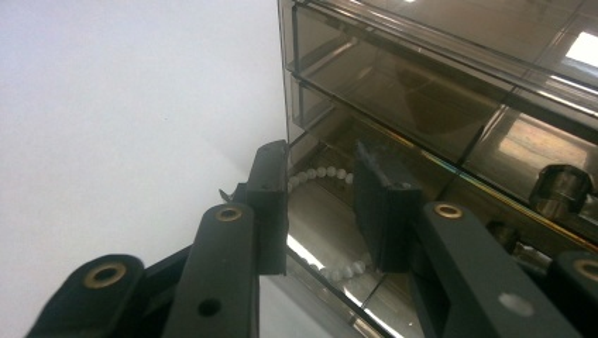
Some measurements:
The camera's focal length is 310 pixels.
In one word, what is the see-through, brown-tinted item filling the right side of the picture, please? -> Drawers
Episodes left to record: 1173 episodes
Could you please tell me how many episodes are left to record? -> 1173 episodes
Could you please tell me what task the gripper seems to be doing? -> Handling a bracelet at a drawer
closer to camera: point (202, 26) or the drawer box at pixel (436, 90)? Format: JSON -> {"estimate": "drawer box at pixel (436, 90)"}
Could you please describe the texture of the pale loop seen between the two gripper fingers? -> It has a bumpy texture made of small, round, whitish beads.
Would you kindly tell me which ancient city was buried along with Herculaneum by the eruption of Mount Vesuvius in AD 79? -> Pompeii
